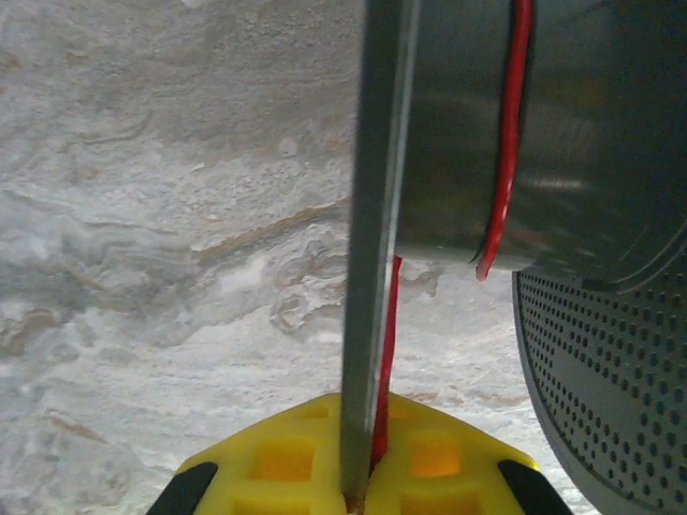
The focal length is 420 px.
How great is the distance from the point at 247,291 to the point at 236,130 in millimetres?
95

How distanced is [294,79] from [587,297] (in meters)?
0.17

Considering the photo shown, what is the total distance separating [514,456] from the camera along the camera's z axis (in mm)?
64

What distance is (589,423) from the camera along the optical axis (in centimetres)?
11.9

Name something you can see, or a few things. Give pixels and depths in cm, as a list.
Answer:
- spool (376, 215): 4.8 cm

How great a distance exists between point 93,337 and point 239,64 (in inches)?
8.01

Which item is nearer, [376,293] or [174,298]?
[376,293]

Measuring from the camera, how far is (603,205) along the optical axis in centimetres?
9.8

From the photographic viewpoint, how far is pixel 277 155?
0.23 metres

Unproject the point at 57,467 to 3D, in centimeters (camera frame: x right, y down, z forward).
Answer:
(-22.7, 16.3, 32.4)

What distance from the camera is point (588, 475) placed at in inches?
4.58

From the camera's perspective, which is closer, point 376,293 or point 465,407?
point 376,293

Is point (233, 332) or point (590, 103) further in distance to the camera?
point (233, 332)

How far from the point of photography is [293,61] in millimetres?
216

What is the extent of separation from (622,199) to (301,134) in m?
0.17

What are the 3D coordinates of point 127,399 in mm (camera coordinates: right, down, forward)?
(-157, 100, 295)

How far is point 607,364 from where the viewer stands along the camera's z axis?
11.5 cm

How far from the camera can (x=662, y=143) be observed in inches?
3.67
